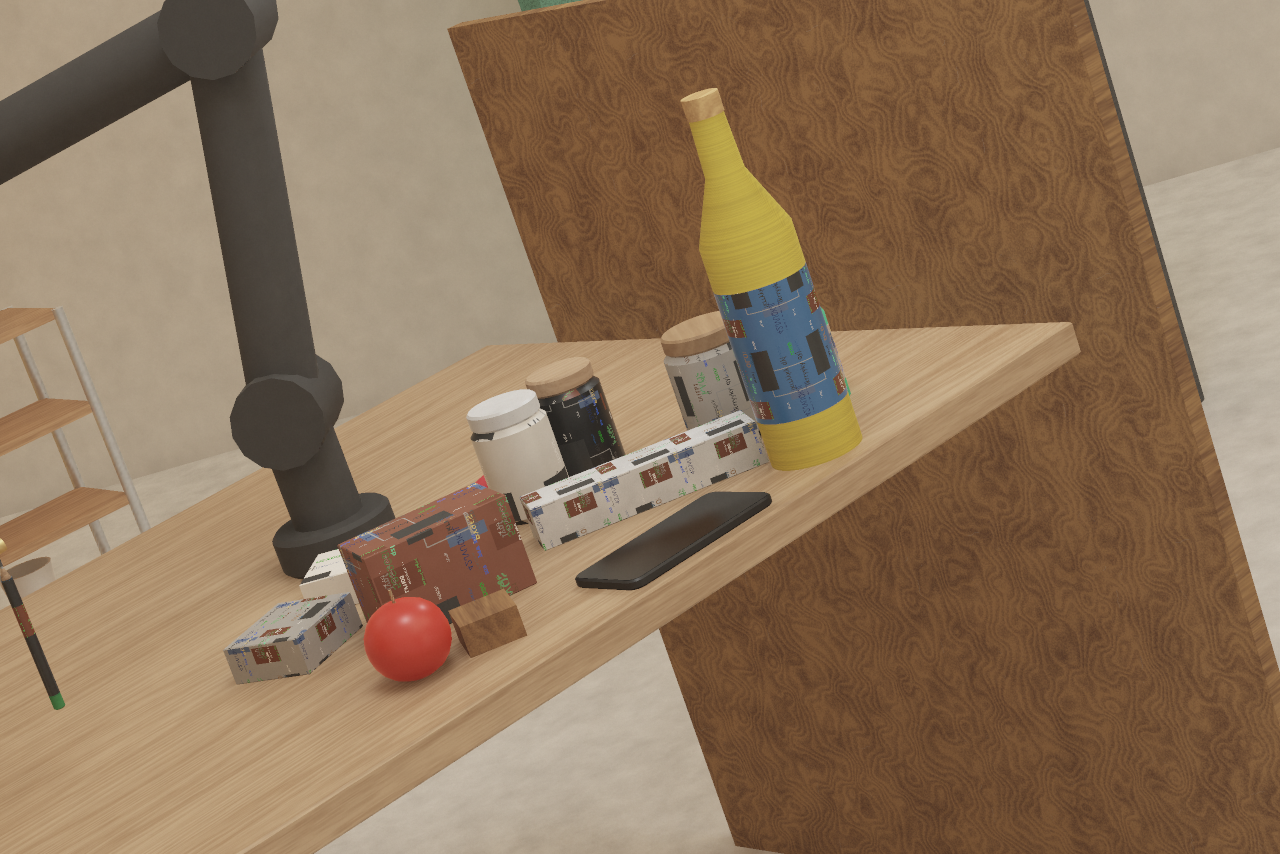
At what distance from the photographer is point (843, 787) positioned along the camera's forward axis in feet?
10.175

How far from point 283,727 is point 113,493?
76.43 inches

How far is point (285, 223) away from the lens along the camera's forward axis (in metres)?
2.403

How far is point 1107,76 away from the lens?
4.067 metres

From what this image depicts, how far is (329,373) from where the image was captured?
8.131 feet

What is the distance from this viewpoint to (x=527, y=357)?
9.668 feet

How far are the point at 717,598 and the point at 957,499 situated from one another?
41.9cm

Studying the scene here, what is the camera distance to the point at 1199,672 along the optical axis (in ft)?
8.681

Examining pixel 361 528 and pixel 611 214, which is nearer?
pixel 361 528

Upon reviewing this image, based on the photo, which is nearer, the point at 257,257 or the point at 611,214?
the point at 257,257

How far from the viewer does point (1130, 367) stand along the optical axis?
254.8cm

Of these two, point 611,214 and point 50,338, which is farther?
point 50,338

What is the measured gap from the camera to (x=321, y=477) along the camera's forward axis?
8.040ft

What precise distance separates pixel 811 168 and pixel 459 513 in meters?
0.667

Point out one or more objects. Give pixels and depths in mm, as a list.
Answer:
- box (644, 479): 2324 mm
- block (487, 623): 2131 mm

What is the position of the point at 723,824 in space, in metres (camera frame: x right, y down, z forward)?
(0.096, 0.455, 3.358)

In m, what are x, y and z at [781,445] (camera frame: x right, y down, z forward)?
(0.111, 0.015, 2.301)

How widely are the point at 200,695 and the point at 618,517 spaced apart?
13.98 inches
